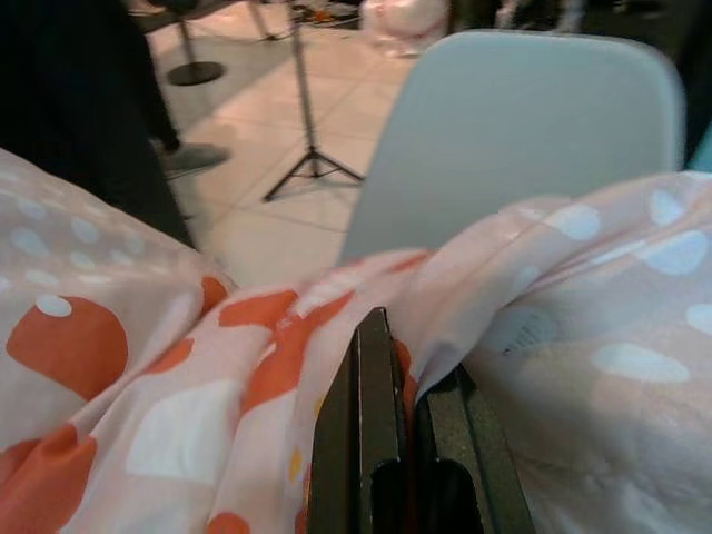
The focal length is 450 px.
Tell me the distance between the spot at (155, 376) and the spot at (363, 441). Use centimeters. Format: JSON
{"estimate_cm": 9}
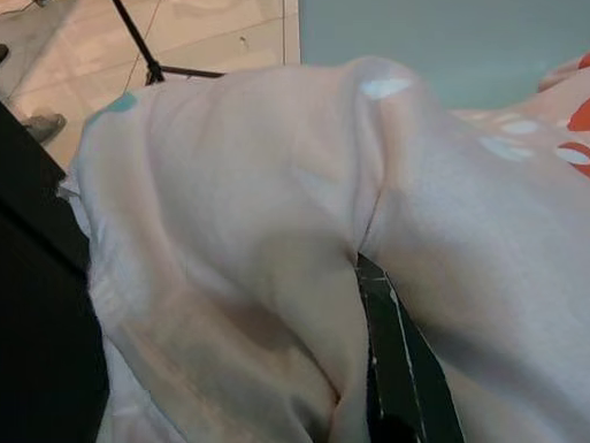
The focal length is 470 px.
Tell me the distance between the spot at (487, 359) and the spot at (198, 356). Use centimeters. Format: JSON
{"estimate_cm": 5}
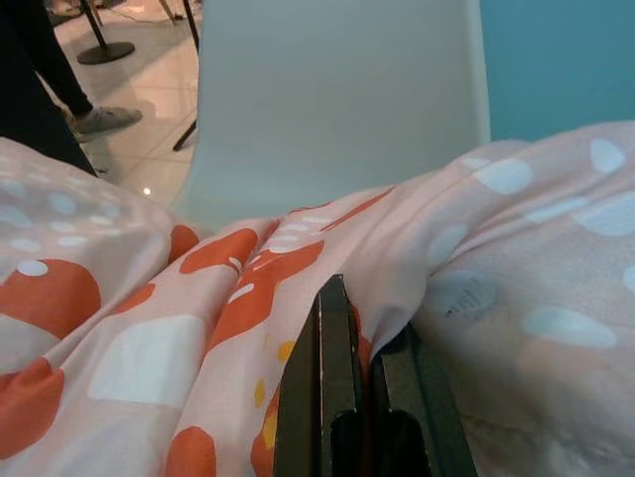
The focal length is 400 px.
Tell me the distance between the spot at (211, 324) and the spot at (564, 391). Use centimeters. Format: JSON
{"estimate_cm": 11}
